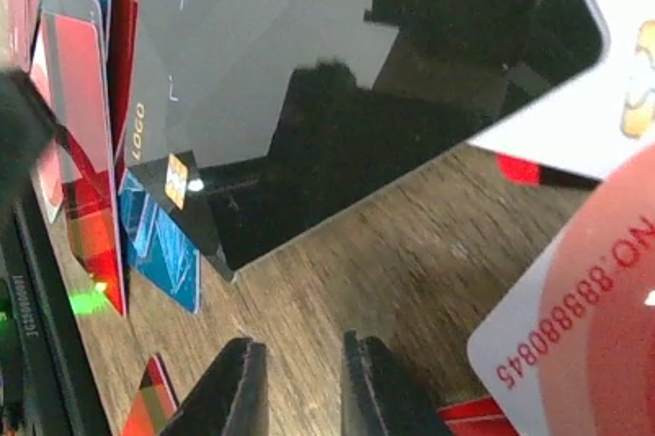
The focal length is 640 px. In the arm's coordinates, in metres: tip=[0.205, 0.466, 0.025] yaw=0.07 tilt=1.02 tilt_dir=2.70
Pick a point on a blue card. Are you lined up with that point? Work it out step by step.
Blue card: at (160, 252)
Spot straight below the gripper: (353, 363)
Error right in the picture ~ -0.075 m
Error up in the picture ~ 0.006 m
Picture right, in the arm's axes = (cos(yaw), sin(yaw)) = (cos(0.07), sin(0.07)) = (0.998, 0.070)
Picture up, in the arm's axes = (-sin(yaw), cos(yaw)) = (-0.070, 0.998)
Move = error right * picture right + error up * picture up = -0.075 * (0.998, 0.070) + 0.006 * (-0.070, 0.998) = (-0.075, 0.001) m
Target = tip + move = (0.205, 0.466) + (-0.075, 0.001) = (0.130, 0.467) m
Length of the move = sqrt((-0.075)**2 + 0.001**2) = 0.075 m
Lined up (within 0.02 m)? 0.075 >= 0.02, so no
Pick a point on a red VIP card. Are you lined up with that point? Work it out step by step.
Red VIP card: at (71, 15)
Spot straight below the gripper: (353, 363)
Error right in the picture ~ -0.115 m
Error up in the picture ~ 0.071 m
Picture right, in the arm's axes = (cos(yaw), sin(yaw)) = (cos(0.07), sin(0.07)) = (0.998, 0.070)
Picture up, in the arm's axes = (-sin(yaw), cos(yaw)) = (-0.070, 0.998)
Move = error right * picture right + error up * picture up = -0.115 * (0.998, 0.070) + 0.071 * (-0.070, 0.998) = (-0.120, 0.063) m
Target = tip + move = (0.205, 0.466) + (-0.120, 0.063) = (0.085, 0.529) m
Length of the move = sqrt((-0.120)**2 + 0.063**2) = 0.136 m
Lined up (within 0.02 m)? 0.136 >= 0.02, so no
